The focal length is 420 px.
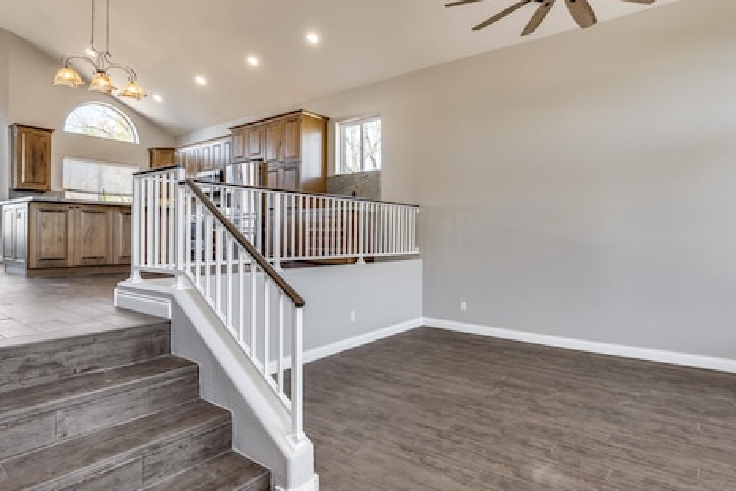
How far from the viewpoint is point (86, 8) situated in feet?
21.6

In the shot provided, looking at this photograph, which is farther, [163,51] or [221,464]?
[163,51]

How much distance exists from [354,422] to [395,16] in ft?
15.3

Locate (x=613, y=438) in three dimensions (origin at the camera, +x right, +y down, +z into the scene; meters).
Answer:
(1.58, 1.26, 2.83)

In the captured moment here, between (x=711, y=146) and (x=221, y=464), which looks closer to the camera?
(x=221, y=464)

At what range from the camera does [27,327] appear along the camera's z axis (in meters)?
2.37

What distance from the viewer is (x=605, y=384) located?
3.85m

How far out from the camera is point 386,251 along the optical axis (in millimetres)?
5525

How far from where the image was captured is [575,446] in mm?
2698

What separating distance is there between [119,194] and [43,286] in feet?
18.7

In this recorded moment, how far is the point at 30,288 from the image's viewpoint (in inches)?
167

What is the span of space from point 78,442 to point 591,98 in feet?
18.2

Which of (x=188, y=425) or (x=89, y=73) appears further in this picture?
(x=89, y=73)

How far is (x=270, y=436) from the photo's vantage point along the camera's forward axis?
6.65 feet

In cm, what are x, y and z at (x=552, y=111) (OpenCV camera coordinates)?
(216, -160, 514)

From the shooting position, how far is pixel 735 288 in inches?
166

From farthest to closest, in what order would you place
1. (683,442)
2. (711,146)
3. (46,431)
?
(711,146), (683,442), (46,431)

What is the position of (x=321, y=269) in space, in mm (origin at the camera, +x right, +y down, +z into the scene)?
(-513, 252, 4393)

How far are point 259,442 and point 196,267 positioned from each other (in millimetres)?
1135

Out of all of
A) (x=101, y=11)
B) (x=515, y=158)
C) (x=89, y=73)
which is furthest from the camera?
(x=89, y=73)

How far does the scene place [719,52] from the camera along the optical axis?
4.29m

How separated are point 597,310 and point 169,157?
954 centimetres

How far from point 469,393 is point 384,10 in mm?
4445
